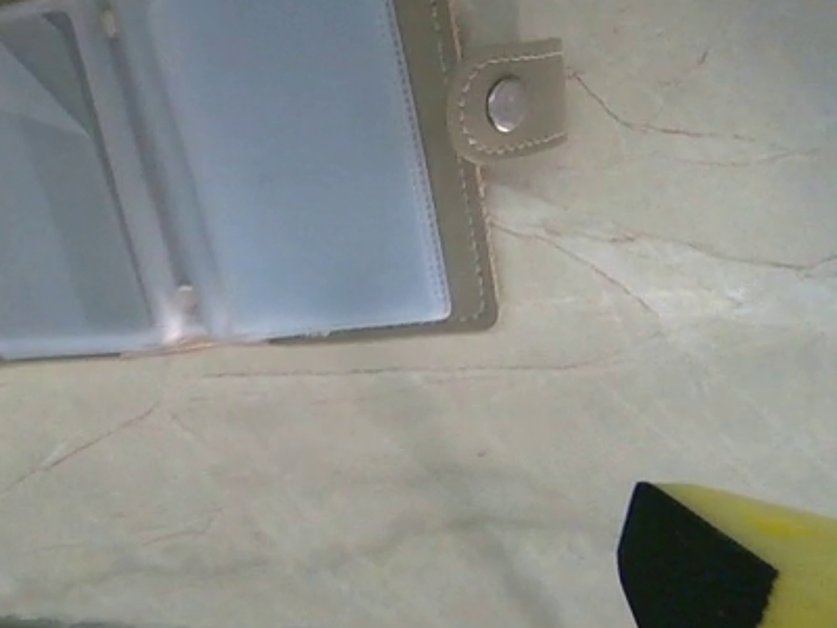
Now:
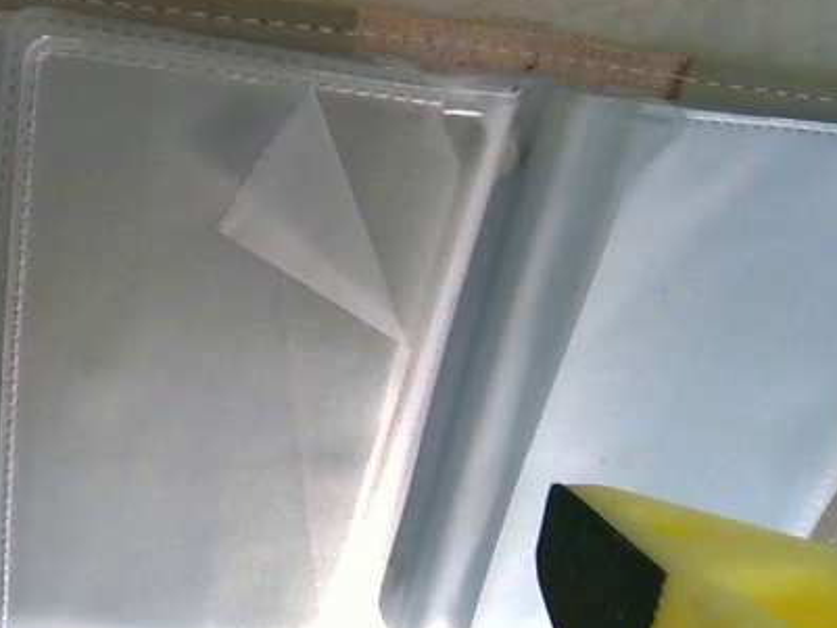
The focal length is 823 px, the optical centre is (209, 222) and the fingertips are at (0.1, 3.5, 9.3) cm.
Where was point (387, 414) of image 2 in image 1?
[104, 174]
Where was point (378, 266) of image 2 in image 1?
[54, 98]
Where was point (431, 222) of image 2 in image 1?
[67, 68]
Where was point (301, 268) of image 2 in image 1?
[23, 109]
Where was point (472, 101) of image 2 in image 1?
[50, 3]
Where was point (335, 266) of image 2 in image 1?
[35, 104]
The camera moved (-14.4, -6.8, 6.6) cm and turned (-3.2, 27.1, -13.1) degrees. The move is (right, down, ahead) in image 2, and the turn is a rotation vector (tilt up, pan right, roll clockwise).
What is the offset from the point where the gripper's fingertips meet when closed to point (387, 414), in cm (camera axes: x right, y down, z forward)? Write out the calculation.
Same point in image 1: (104, 174)
Lens distortion: small
Without the rotation = (104, 174) rotated by (3.2, -27.1, 13.1) degrees = (-328, 35)
Shift in x = -328 - 387 = -715 px
Pixels from centre = -328 - 209 = -537 px
Depth = (focal length * move right - pixels from centre * move ahead) / shift = (823 * (-14.4) - (-537) * 6.6) / (-715) = (-11851.2 - (-3544.2)) / (-715) = -8307 / (-715) = 11.6 cm
Right of the camera = (x - centre x) * depth / focal length = (387 - 209) * 11.6 / 823 = 2.5 cm
Down from the camera = (y - centre y) * depth / focal length = (414 - 222) * 11.6 / 823 = 2.7 cm
Offset = (right, down, depth) - fingertips = (2.5, 2.7, 11.6) - (0.1, 3.5, 9.3) = (2.4, -0.8, 2.3) cm
Between the fingers? no
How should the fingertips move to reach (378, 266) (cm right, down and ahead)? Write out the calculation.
Same point in image 1: (54, 98)
Lens distortion: small
Without the rotation = (54, 98) rotated by (3.2, -27.1, 13.1) degrees = (-378, -77)
Shift in x = -378 - 378 = -756 px
Pixels from centre = -378 - 209 = -587 px
Depth = (focal length * move right - pixels from centre * move ahead) / shift = (823 * (-14.4) - (-587) * 6.6) / (-756) = (-11851.2 - (-3874.2)) / (-756) = -7977 / (-756) = 10.6 cm
Right of the camera = (x - centre x) * depth / focal length = (378 - 209) * 10.6 / 823 = 2.2 cm
Down from the camera = (y - centre y) * depth / focal length = (266 - 222) * 10.6 / 823 = 0.6 cm
Offset = (right, down, depth) - fingertips = (2.2, 0.6, 10.6) - (0.1, 3.5, 9.3) = (2.1, -2.9, 1.3) cm
Between the fingers? no
